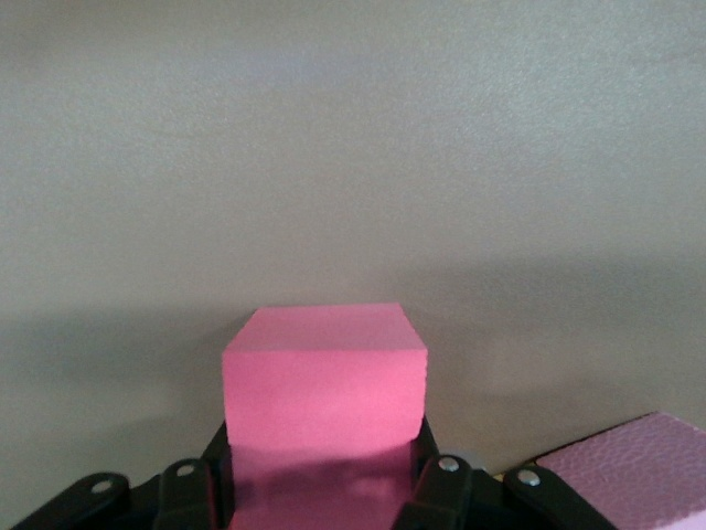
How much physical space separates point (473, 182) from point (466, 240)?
0.024 meters

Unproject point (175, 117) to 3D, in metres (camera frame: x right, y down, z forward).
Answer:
(-0.073, -0.061, 0.173)

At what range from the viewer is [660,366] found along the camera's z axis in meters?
0.182

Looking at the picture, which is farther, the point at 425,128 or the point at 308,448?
the point at 425,128

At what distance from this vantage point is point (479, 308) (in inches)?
7.11

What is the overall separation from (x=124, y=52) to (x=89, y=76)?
1.7 cm

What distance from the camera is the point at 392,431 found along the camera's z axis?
0.122 meters

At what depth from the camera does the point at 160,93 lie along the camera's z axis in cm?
17.2

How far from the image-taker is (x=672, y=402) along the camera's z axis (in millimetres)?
185

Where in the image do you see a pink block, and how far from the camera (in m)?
(641, 468), 0.155 m

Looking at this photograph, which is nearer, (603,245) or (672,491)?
(672,491)

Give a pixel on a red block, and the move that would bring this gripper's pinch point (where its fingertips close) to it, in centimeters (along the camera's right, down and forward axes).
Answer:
[324, 387], offset (0.2, -2.6, -4.5)

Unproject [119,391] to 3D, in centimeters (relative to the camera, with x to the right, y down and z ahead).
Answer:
(-10.5, 5.5, 18.9)

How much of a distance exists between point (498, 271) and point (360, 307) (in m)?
0.060

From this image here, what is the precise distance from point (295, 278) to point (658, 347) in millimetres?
158

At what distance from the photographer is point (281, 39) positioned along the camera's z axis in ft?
0.553

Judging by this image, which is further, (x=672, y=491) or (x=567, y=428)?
(x=567, y=428)

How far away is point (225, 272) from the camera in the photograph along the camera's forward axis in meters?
0.181

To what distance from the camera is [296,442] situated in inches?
4.81
